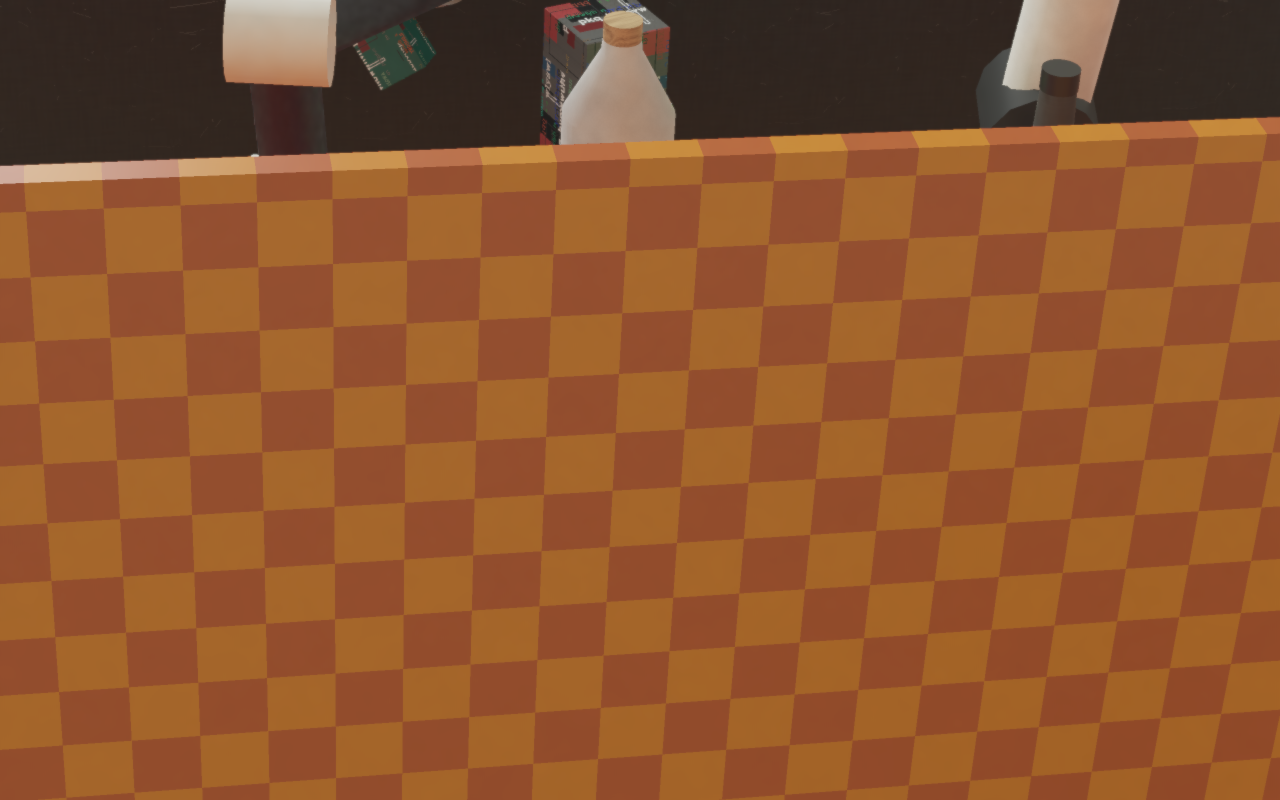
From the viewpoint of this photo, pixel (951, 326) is 6.0ft away.
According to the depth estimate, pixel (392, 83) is 9.0ft from the camera.
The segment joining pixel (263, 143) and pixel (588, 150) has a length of 1.7ft.
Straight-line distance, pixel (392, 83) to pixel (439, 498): 3.2ft.
